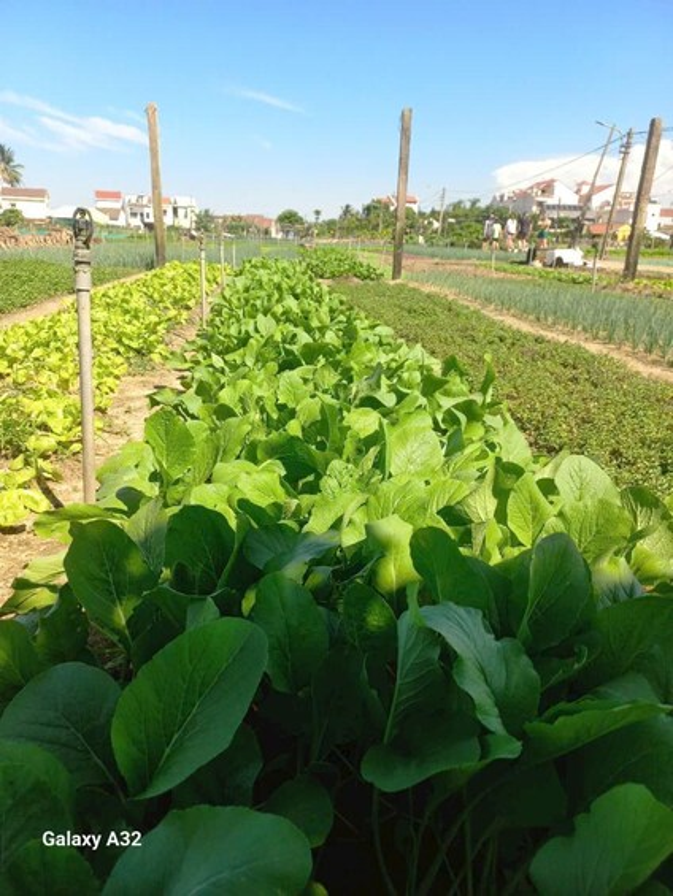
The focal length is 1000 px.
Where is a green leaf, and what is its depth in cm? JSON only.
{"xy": [186, 704], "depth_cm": 94.3}
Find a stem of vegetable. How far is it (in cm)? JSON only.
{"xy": [378, 844], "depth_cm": 103.0}
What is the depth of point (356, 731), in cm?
105.3
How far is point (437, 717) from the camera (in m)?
0.995
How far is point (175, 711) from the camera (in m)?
0.945
